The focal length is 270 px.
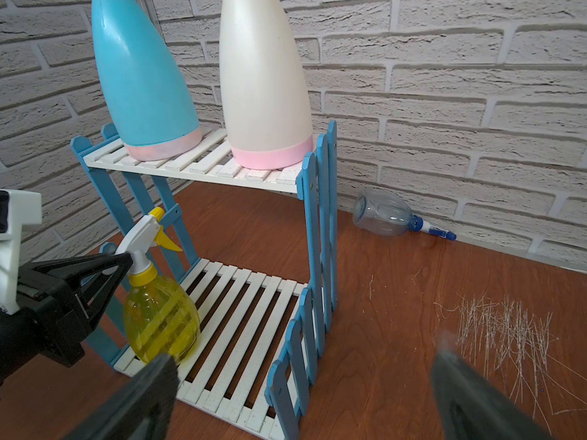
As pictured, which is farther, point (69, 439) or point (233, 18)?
point (233, 18)

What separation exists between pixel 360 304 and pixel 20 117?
0.739 m

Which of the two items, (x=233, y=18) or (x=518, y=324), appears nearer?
(x=233, y=18)

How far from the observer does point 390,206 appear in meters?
0.562

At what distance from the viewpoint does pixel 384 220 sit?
561 mm

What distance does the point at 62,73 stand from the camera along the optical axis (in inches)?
23.40

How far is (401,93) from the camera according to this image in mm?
490

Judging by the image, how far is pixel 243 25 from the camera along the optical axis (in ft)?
0.700

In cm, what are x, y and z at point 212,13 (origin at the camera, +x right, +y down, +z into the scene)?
(-18.2, -43.7, 61.0)

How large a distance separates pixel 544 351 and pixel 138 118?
59.2cm

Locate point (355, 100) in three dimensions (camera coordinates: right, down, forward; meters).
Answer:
(0.128, -0.230, 0.543)

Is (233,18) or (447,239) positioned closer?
(233,18)

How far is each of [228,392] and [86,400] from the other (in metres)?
0.205

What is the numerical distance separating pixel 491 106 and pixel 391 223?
257 mm

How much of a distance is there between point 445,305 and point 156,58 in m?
0.517

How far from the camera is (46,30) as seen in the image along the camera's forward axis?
55.9 centimetres

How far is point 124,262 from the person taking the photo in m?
0.321

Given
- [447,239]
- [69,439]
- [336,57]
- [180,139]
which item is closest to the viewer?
[69,439]

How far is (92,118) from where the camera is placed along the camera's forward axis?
0.660 metres

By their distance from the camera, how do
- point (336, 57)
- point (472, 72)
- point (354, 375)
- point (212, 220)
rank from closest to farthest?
1. point (354, 375)
2. point (472, 72)
3. point (336, 57)
4. point (212, 220)

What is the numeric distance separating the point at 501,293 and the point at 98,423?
1.846 feet

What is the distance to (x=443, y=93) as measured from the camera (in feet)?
1.490

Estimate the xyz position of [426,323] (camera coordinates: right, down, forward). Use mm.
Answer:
(215, 156, 425)
